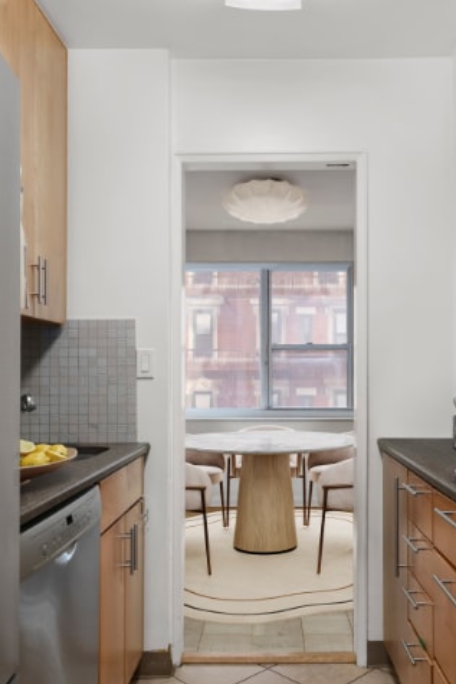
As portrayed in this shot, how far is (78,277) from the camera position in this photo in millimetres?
2747

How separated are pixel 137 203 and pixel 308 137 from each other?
0.76 m

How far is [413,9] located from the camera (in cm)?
238

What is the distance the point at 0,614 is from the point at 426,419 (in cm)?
208

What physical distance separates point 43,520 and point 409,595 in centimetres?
124

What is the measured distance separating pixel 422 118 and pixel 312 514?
354 cm

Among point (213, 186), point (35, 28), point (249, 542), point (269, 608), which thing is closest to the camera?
point (35, 28)

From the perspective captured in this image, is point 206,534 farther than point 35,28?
Yes

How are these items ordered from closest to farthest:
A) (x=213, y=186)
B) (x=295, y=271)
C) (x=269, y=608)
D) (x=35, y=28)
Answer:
(x=35, y=28) < (x=269, y=608) < (x=213, y=186) < (x=295, y=271)

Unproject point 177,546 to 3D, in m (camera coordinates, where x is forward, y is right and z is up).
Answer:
(2.73, -0.21, -0.85)

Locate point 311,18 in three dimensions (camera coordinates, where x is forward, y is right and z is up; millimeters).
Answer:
(2446, 310, 1189)

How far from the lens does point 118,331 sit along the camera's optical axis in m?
2.71

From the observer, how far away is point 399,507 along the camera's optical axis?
2262 mm

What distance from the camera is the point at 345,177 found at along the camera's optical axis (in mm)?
4841

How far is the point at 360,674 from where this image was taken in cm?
254

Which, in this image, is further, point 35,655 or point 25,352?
point 25,352

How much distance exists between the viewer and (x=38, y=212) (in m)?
2.38

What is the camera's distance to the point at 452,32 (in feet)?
8.30

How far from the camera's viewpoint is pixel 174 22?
2505mm

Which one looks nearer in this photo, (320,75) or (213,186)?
(320,75)

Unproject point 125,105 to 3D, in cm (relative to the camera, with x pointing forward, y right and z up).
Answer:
(274, -41, 96)

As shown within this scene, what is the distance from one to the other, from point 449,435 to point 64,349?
1.63 m

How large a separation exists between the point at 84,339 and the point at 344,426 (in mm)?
3678
